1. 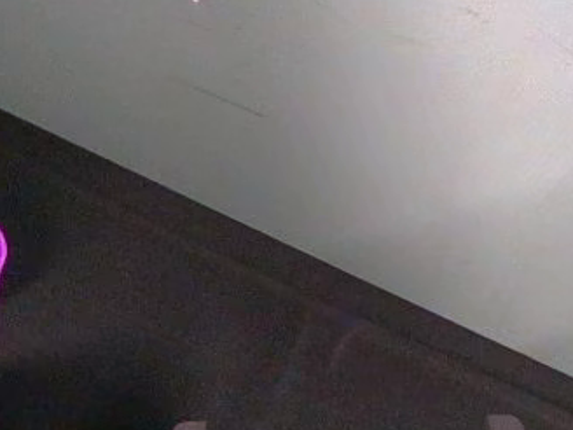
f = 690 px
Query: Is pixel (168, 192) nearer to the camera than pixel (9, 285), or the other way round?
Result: Pixel (9, 285)
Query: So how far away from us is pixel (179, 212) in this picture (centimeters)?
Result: 43.2 centimetres
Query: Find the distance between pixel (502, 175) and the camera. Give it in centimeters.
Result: 67.4 centimetres
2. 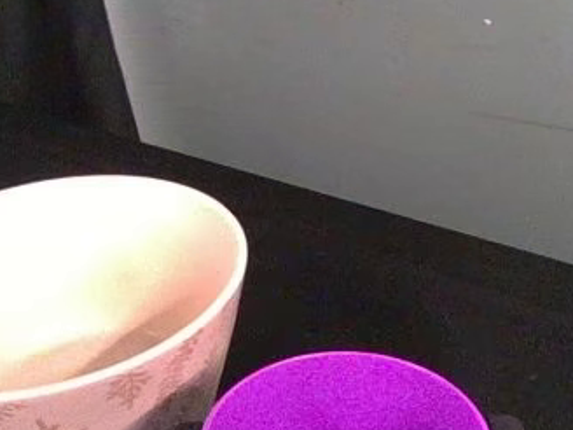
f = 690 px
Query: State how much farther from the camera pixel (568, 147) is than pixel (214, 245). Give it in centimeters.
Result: 35.8 centimetres
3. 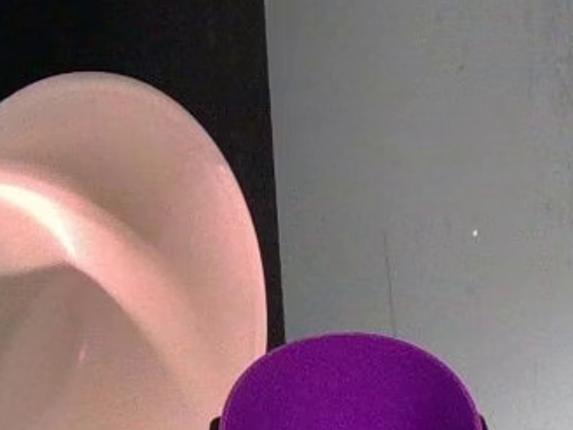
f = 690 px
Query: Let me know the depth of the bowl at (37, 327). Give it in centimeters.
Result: 23.8 centimetres
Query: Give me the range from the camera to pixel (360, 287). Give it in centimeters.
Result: 69.5 centimetres
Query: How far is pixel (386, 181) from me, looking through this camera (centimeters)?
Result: 68.3 centimetres
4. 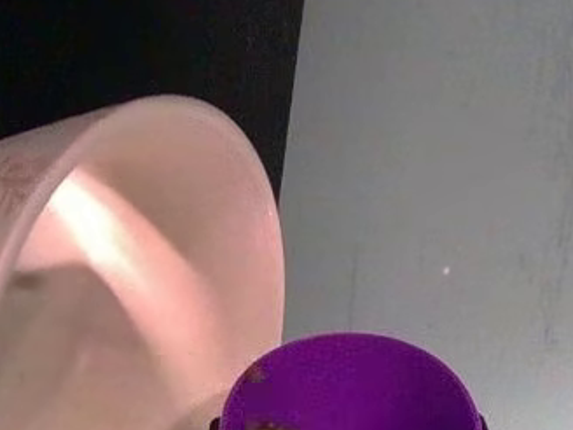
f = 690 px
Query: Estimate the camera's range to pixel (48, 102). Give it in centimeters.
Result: 23.7 centimetres
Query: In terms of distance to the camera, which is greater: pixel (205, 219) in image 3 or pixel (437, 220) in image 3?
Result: Pixel (437, 220) in image 3
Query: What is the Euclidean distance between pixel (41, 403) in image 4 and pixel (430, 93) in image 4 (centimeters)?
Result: 52.6 centimetres
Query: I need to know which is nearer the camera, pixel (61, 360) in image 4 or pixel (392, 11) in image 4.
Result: Pixel (61, 360) in image 4
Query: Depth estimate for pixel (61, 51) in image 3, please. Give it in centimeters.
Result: 27.4 centimetres
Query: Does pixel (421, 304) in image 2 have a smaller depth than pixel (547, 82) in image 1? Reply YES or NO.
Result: YES
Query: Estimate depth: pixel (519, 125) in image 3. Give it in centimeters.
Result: 62.3 centimetres
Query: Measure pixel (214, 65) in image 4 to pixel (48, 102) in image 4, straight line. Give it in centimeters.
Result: 10.5 centimetres
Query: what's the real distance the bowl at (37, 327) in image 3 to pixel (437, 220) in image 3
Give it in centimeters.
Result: 48.0 centimetres
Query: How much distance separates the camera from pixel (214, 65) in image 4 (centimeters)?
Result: 32.5 centimetres
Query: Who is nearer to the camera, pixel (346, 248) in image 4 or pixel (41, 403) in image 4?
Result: Pixel (41, 403) in image 4
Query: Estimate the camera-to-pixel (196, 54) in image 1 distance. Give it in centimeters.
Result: 72.9 centimetres
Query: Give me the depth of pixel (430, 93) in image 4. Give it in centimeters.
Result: 66.9 centimetres
